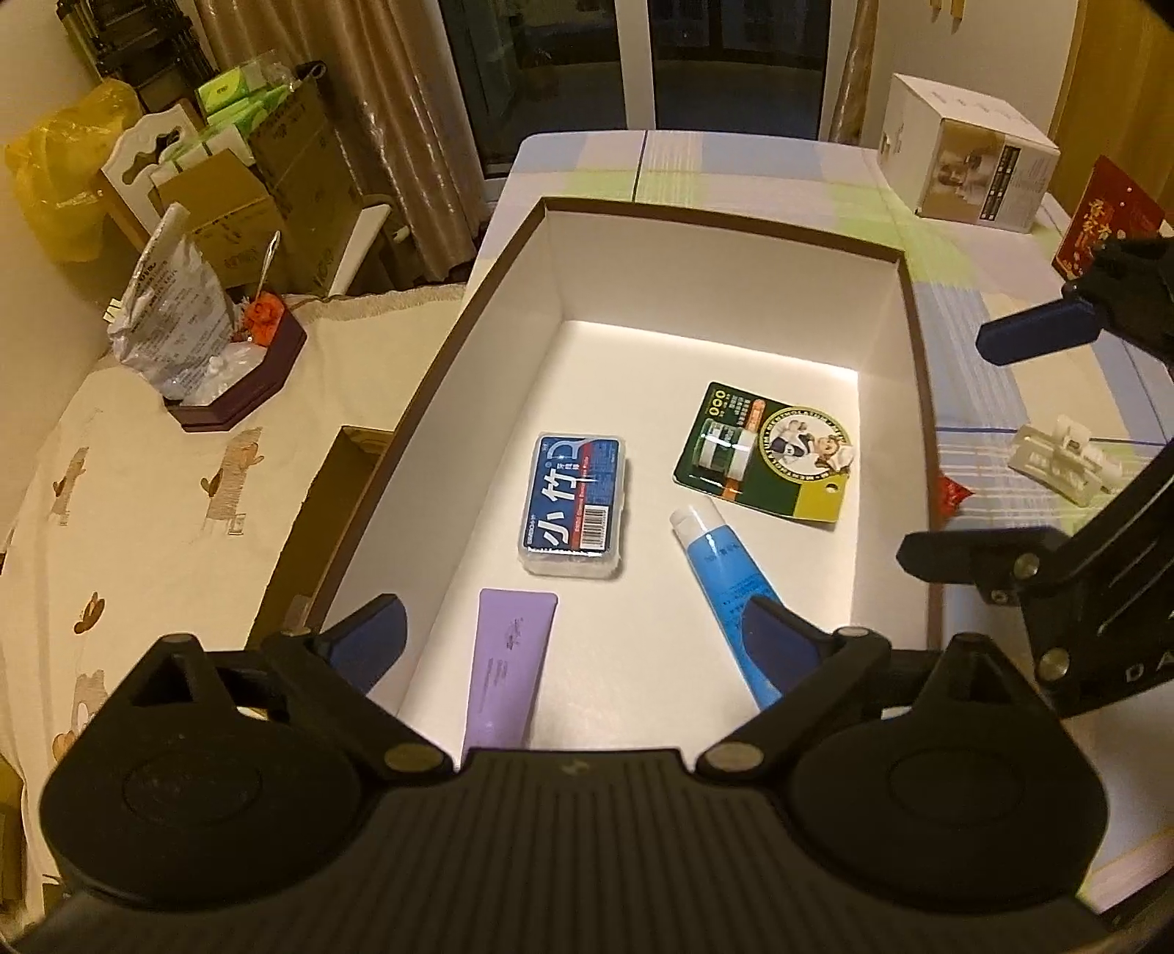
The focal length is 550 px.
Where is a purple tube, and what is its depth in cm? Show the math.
Pixel: (508, 671)
Opposite edges: (471, 673), (540, 681)
Apparent size = sqrt((540 - 471)^2 + (681 - 673)^2) = 69 px
True size ≈ 3.8 cm
Distance = focal length * true size / apparent size = 550 * 3.8 / 69 = 30.3 cm
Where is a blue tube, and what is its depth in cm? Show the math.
Pixel: (723, 580)
Opposite edges: (712, 613), (771, 585)
Apparent size = sqrt((771 - 712)^2 + (613 - 585)^2) = 65 px
True size ≈ 3.7 cm
Distance = focal length * true size / apparent size = 550 * 3.7 / 65 = 31.3 cm
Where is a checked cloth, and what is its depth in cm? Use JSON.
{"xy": [969, 358], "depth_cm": 37.7}
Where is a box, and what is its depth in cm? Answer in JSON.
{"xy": [904, 308], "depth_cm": 27.3}
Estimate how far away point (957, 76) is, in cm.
63.8
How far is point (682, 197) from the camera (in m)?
0.519
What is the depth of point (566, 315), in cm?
43.2
